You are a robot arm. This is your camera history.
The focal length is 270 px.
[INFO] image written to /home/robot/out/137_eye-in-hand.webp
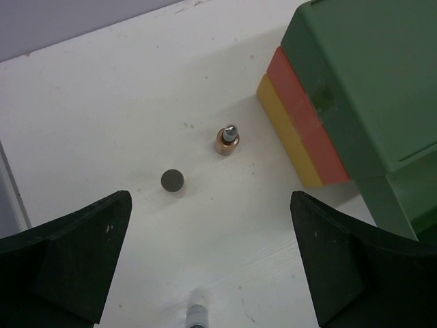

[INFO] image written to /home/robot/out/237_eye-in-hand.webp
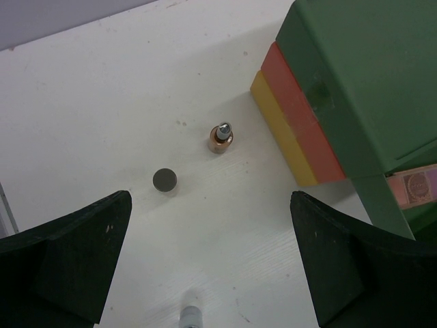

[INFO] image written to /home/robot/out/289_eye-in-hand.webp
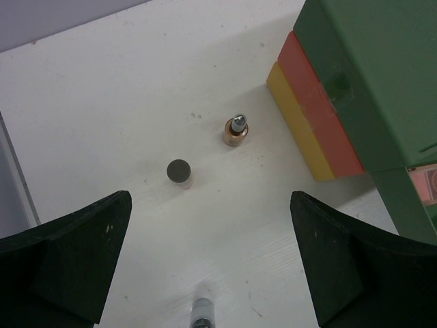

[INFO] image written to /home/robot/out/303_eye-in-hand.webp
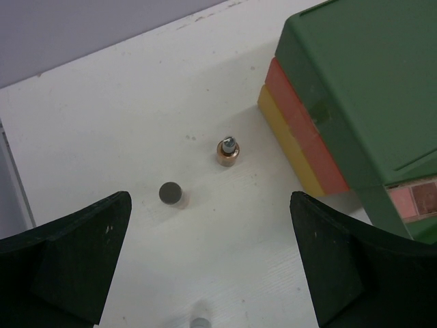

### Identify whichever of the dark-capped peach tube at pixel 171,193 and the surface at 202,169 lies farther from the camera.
surface at 202,169

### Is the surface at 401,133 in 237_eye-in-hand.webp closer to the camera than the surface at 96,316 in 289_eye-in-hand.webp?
No.

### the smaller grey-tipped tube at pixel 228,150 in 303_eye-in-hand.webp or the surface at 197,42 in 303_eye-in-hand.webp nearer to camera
smaller grey-tipped tube at pixel 228,150 in 303_eye-in-hand.webp

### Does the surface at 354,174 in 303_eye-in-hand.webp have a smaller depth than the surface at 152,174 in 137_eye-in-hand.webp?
Yes.

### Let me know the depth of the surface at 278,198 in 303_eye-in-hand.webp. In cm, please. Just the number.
46.2

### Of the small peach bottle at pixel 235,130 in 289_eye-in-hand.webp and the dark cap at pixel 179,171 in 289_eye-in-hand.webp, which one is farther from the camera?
small peach bottle

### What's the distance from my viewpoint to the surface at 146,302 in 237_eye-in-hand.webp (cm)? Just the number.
41.4

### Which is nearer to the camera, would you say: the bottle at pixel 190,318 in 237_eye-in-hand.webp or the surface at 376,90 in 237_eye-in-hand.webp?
surface at 376,90 in 237_eye-in-hand.webp

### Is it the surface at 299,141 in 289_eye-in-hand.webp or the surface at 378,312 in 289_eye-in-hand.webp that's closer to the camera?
surface at 378,312 in 289_eye-in-hand.webp

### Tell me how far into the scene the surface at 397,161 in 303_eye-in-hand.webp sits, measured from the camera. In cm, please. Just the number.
25.5

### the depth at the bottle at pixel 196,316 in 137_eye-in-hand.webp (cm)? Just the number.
38.8

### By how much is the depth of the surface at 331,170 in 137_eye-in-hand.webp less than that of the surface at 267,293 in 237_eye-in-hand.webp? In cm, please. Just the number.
7.7

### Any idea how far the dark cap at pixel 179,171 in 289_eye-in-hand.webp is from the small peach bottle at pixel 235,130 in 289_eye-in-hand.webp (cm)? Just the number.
10.8

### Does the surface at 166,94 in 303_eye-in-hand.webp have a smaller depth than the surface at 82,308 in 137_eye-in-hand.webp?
No.

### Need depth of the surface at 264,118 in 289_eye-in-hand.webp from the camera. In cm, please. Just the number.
46.8

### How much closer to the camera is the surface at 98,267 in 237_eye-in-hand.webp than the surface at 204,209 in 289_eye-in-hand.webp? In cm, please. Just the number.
33.0

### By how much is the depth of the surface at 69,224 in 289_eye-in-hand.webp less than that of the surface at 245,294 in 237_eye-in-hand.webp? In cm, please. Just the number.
33.6

